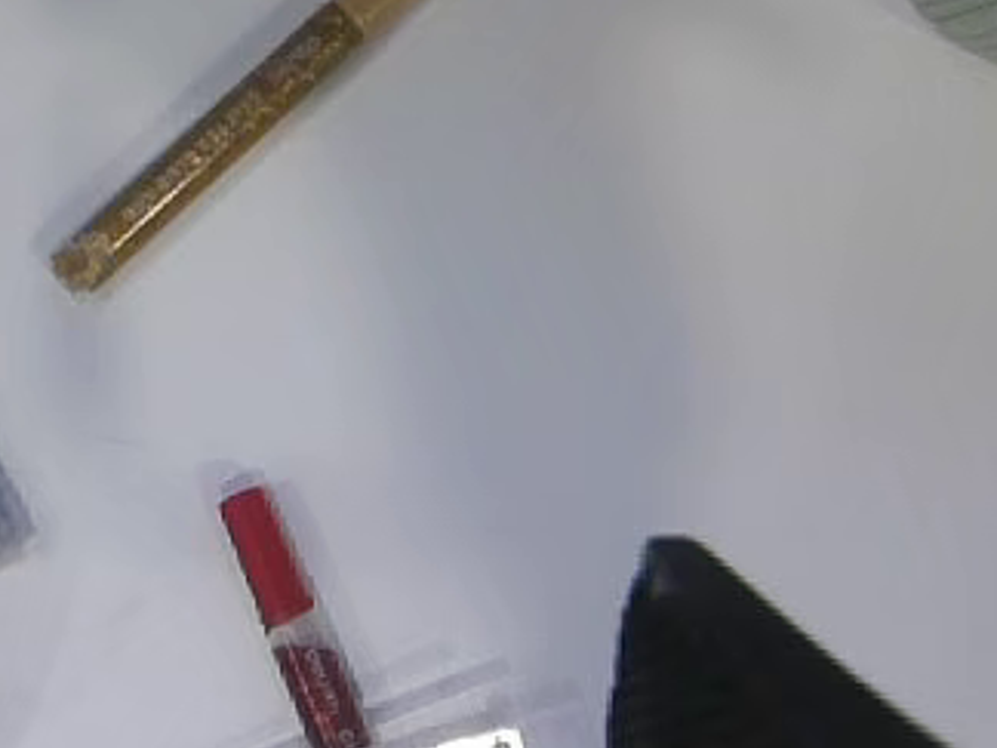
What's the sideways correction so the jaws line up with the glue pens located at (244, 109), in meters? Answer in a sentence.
The lateral offset of the glue pens located at (244, 109) from the gripper fingertips is 0.004 m left.
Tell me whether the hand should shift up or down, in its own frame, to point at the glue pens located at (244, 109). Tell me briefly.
Shift down.
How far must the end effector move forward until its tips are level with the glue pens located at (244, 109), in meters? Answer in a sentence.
The forward distance from the fingertips along the approach axis to the glue pens located at (244, 109) is 0.261 m.
